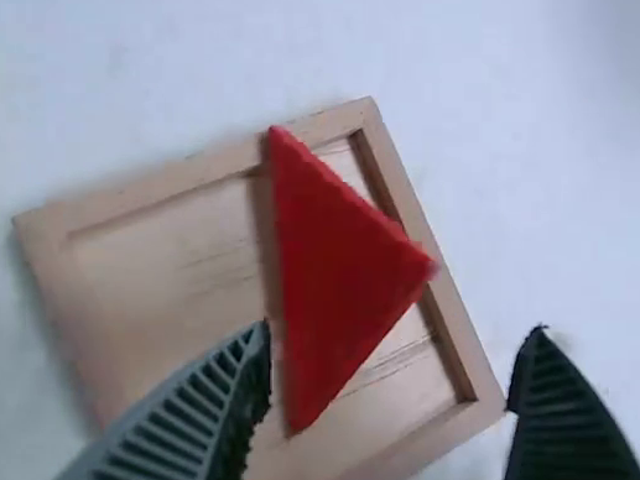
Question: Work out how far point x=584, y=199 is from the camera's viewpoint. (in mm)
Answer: 225

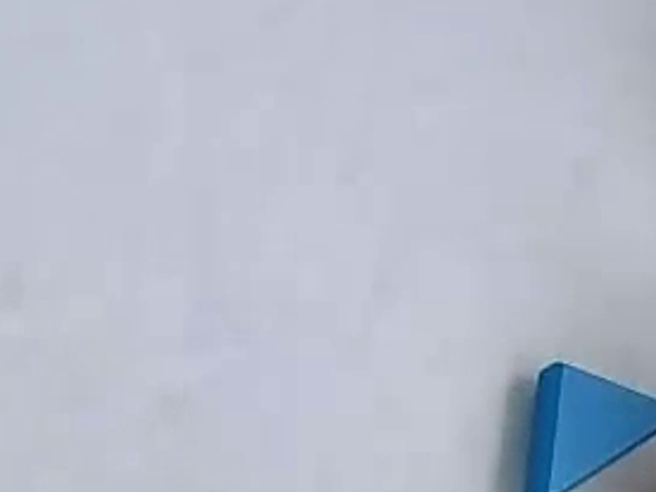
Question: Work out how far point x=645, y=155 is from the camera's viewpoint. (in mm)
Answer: 272

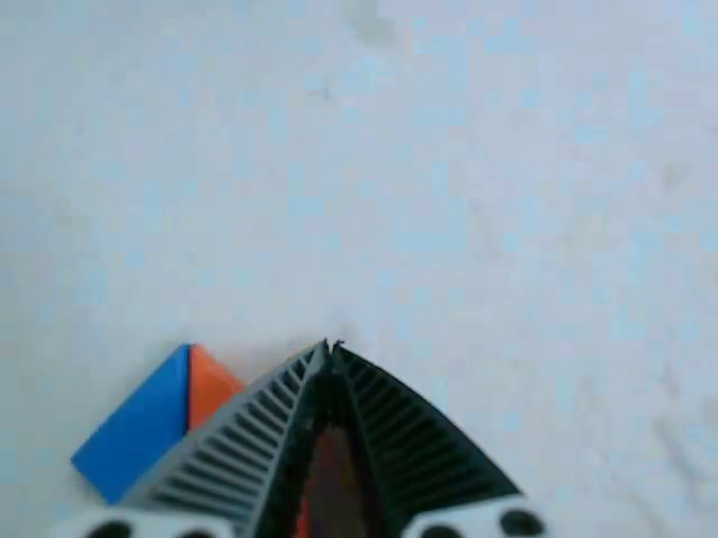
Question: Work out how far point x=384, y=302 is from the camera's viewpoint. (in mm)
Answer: 125

